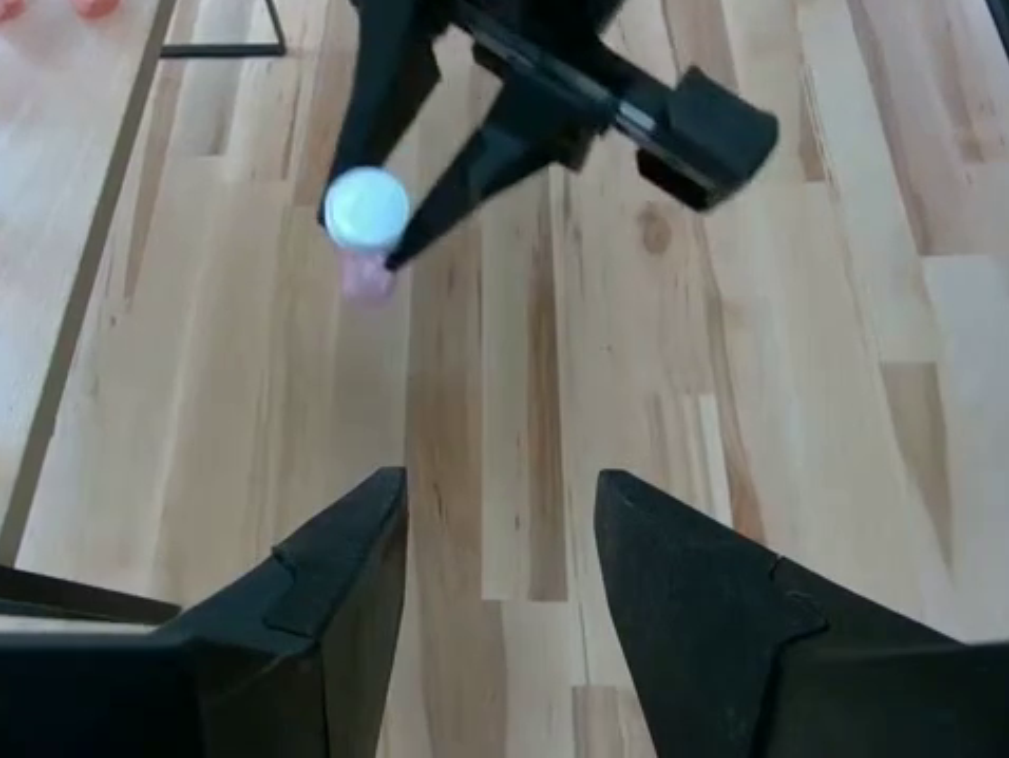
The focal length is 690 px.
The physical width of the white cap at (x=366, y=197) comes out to 0.027 m.
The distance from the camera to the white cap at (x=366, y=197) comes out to 0.215 m.
